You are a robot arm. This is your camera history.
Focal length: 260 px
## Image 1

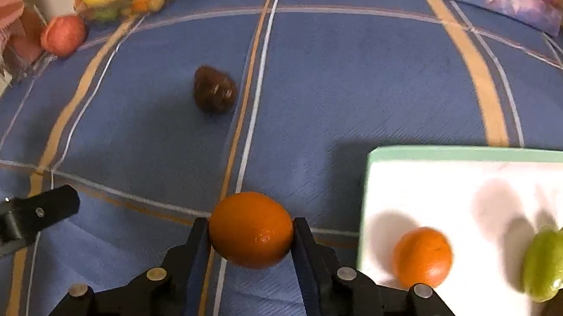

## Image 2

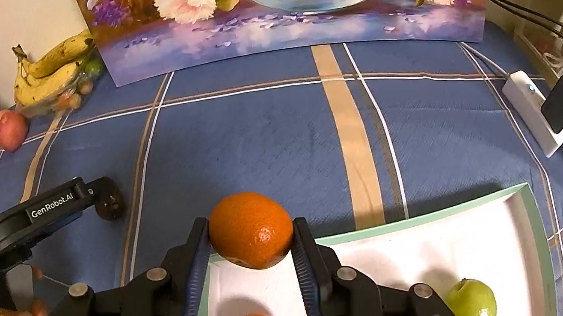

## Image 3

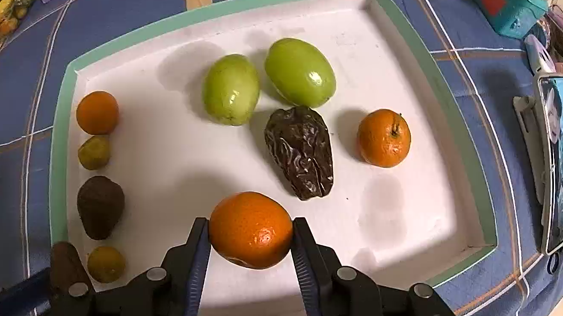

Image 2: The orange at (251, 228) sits 10 cm from the camera.
